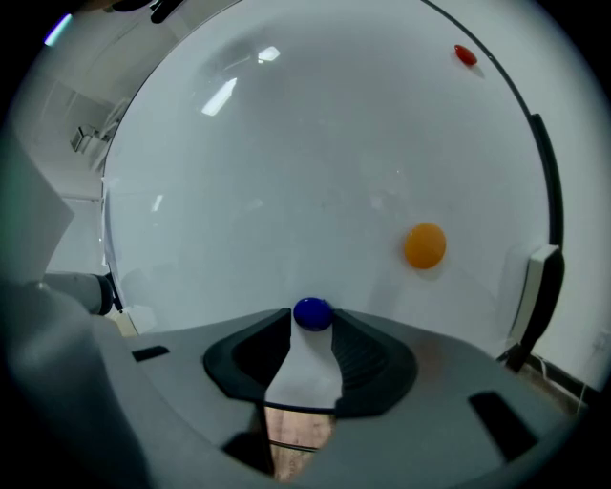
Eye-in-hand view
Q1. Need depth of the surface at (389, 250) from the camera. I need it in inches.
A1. About 3.8 inches

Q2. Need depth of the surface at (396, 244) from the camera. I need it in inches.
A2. About 3.7 inches

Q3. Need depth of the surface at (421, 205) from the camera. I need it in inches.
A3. About 3.5 inches

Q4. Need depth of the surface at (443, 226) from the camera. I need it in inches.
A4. About 3.3 inches

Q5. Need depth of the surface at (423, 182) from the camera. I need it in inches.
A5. About 3.4 inches

